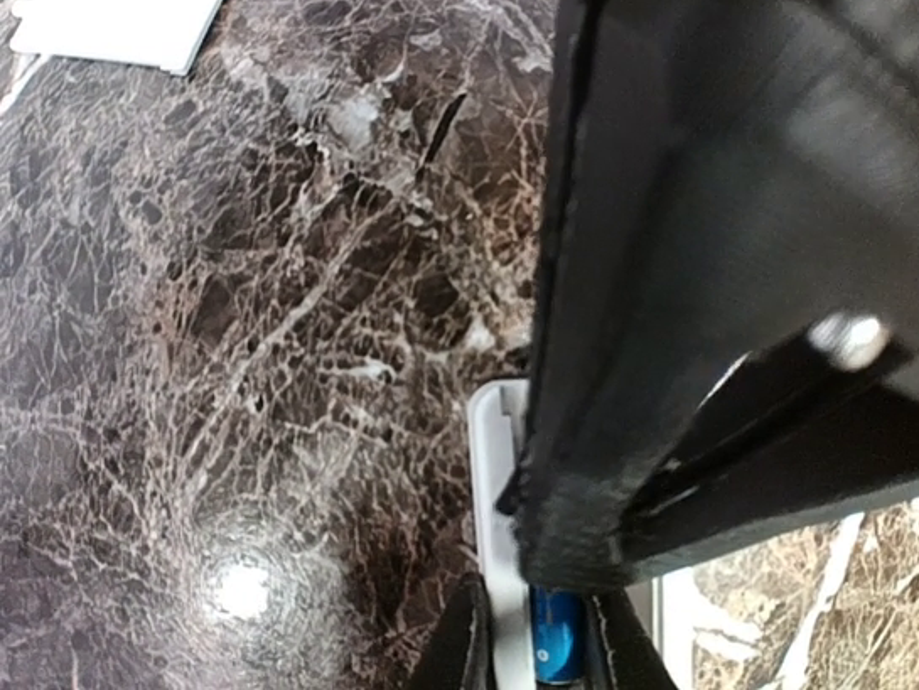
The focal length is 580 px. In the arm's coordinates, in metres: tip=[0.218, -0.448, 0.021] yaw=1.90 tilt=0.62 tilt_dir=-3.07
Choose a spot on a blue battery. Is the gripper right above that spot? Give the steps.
Blue battery: pixel (555, 633)
Where the gripper would land: (539, 594)
Gap right in the picture ≈ 0.002 m
Gap up in the picture ≈ -0.005 m
Picture right, in the arm's axes = (cos(yaw), sin(yaw)) = (cos(1.90), sin(1.90)) = (-0.323, 0.946)
Picture up, in the arm's axes = (-sin(yaw), cos(yaw)) = (-0.946, -0.323)
Move = gap right × picture right + gap up × picture up = 0.002 × (-0.323, 0.946) + (-0.005) × (-0.946, -0.323) = (0.004, 0.004) m
Target = tip + move = (0.218, -0.448) + (0.004, 0.004) = (0.222, -0.444) m
Distance to move = √(0.004² + 0.004²) = 0.006 m
Lined up (within 0.02 m)? 0.006 < 0.02, so yes
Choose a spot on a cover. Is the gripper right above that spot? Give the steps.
Cover: pixel (118, 21)
Where the gripper would land: (539, 594)
Gap right in the picture ≈ -0.098 m
Gap up in the picture ≈ 0.120 m
Picture right, in the arm's axes = (cos(yaw), sin(yaw)) = (cos(1.90), sin(1.90)) = (-0.323, 0.946)
Picture up, in the arm's axes = (-sin(yaw), cos(yaw)) = (-0.946, -0.323)
Move = gap right × picture right + gap up × picture up = -0.098 × (-0.323, 0.946) + 0.120 × (-0.946, -0.323) = (-0.082, -0.131) m
Target = tip + move = (0.218, -0.448) + (-0.082, -0.131) = (0.136, -0.579) m
Distance to move = √((-0.082)² + (-0.131)²) = 0.155 m
Lined up (within 0.02 m)? 0.155 ≥ 0.02, so no
